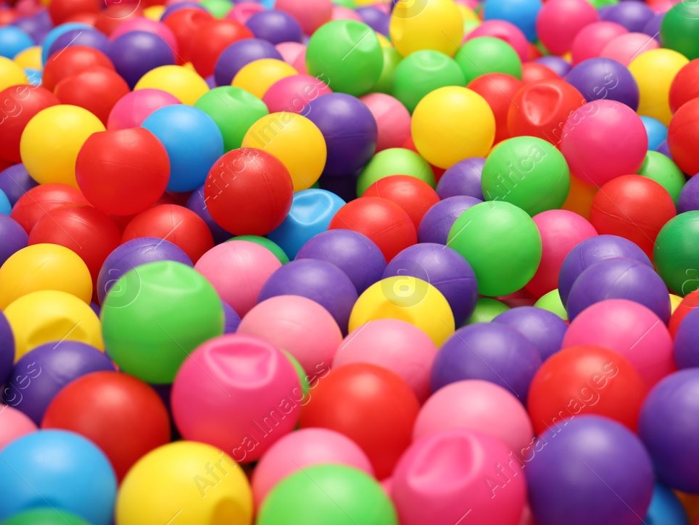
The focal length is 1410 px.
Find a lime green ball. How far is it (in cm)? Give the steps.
Pixel: (159, 318)
Edge pixels: (112, 359), (207, 279)
Size in pixels = sqrt((207 - 112)**2 + (359 - 279)**2) = 124 px
Real size ~ 7.0 cm
Depth = focal length * real size / size in pixels = 1410 * 7.0 / 124 = 79.6 cm
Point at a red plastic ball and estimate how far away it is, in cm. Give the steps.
Pixel: (111, 417)
Edge pixels: (53, 397), (169, 435)
Size in pixels = sqrt((169 - 53)**2 + (435 - 397)**2) = 122 px
Real size ~ 6.7 cm
Depth = focal length * real size / size in pixels = 1410 * 6.7 / 122 = 77.4 cm
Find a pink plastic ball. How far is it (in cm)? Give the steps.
Pixel: (237, 396)
Edge pixels: (170, 395), (304, 397)
Size in pixels = sqrt((304 - 170)**2 + (397 - 395)**2) = 134 px
Real size ~ 7.4 cm
Depth = focal length * real size / size in pixels = 1410 * 7.4 / 134 = 77.9 cm
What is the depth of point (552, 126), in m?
1.092
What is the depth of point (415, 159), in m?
1.123
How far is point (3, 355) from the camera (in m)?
0.820
